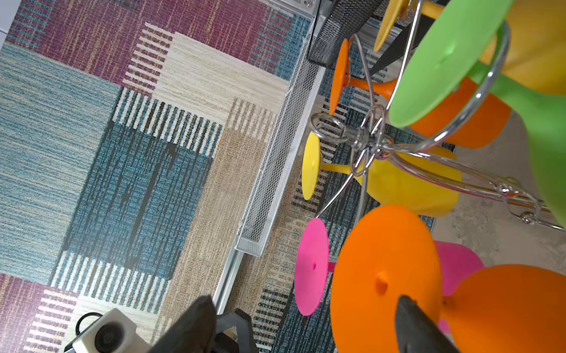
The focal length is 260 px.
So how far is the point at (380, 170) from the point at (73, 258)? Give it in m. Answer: 0.614 metres.
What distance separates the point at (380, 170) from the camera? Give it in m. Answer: 0.286 metres.
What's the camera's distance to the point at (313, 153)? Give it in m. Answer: 0.298 metres.
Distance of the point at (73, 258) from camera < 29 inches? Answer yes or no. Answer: Yes.
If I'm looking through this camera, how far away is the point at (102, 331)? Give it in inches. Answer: 9.4 inches.
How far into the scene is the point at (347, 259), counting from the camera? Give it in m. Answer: 0.155 metres.
